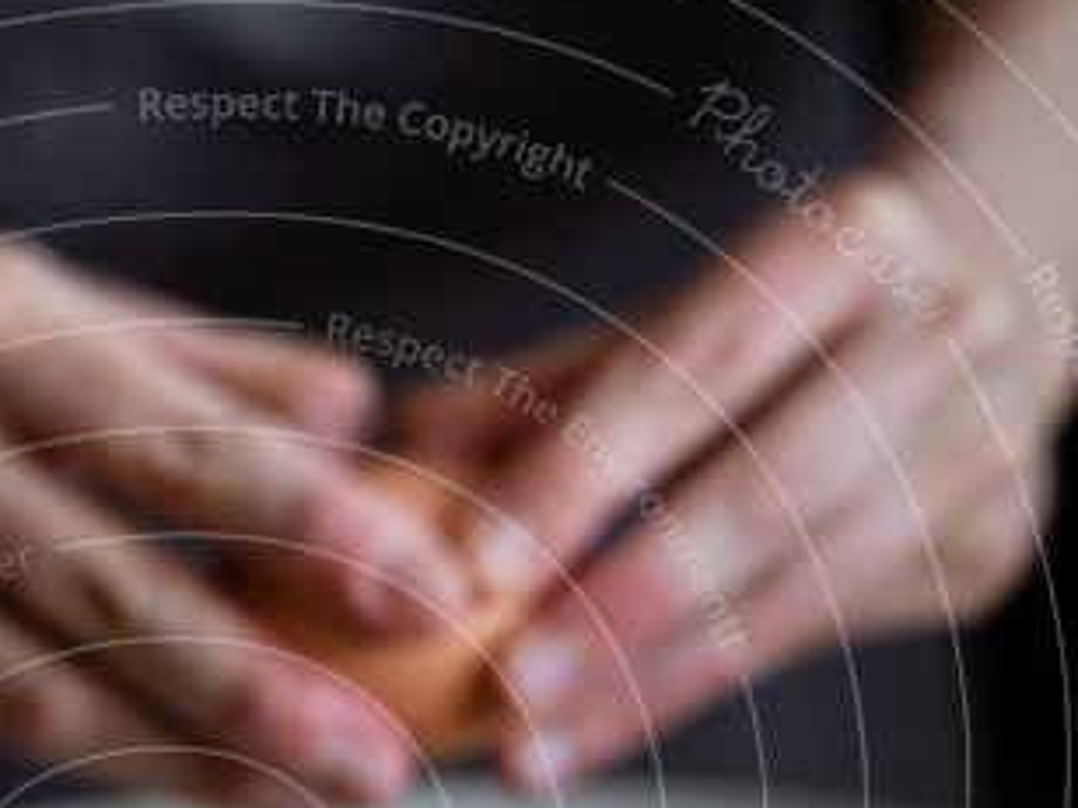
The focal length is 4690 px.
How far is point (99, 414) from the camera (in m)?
0.838
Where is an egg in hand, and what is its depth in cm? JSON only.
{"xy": [421, 659], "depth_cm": 87.9}
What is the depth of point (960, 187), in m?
0.951
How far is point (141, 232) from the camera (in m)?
1.100
